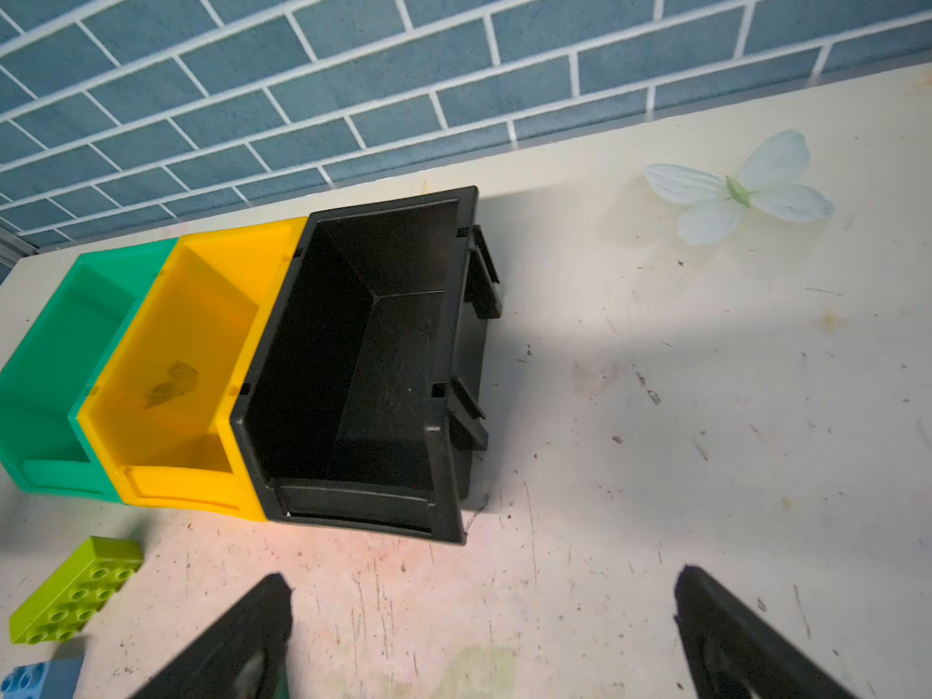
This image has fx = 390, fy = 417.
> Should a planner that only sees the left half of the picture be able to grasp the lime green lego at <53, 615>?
yes
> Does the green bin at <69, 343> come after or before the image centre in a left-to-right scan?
before
